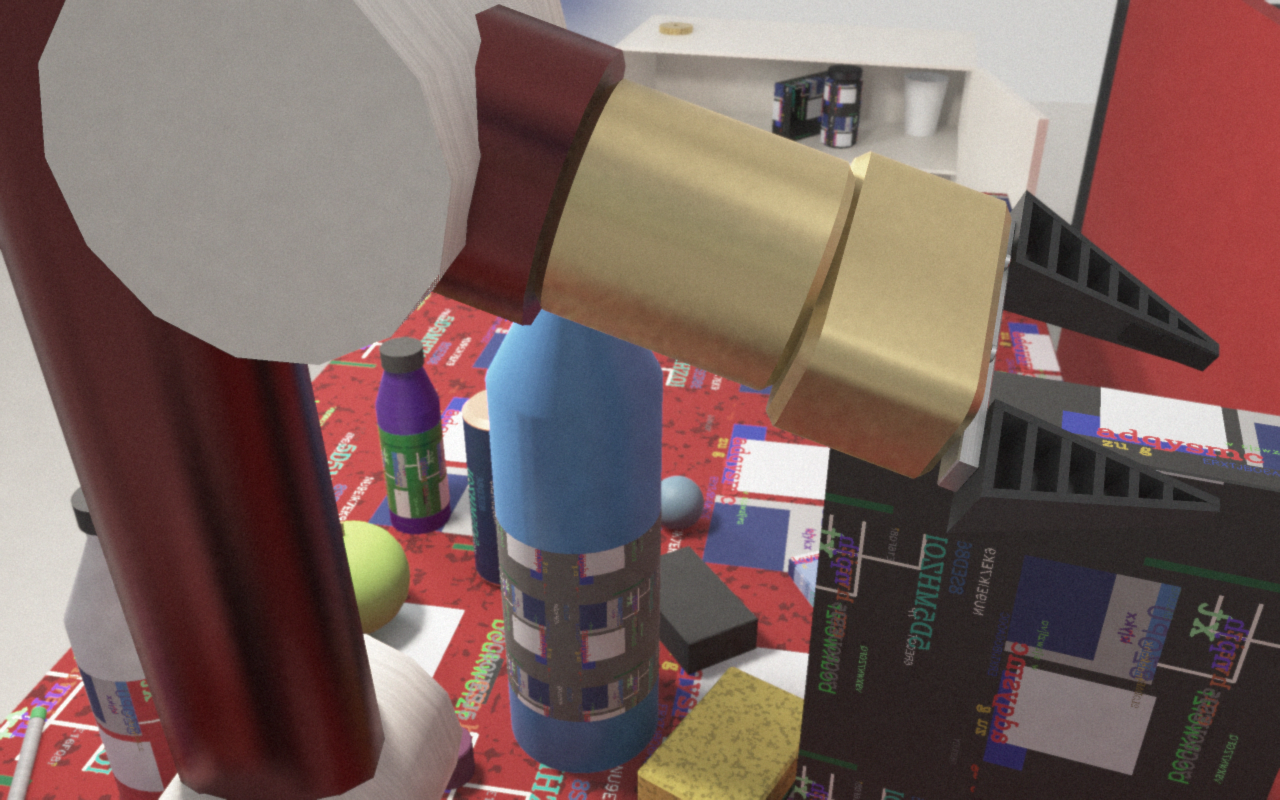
What distance is the bottle at (578, 539) from the camera at? Report lengths in cm.
=> 55.1
The box at (701, 614) — depth? Report lengths in cm.
=> 71.1
Estimate the camera's range to point (435, 706). Report lengths in cm.
=> 50.3
I'm trying to figure out if the ball at (680, 503) or point (965, 754) is closer to the camera. Which?
=> point (965, 754)
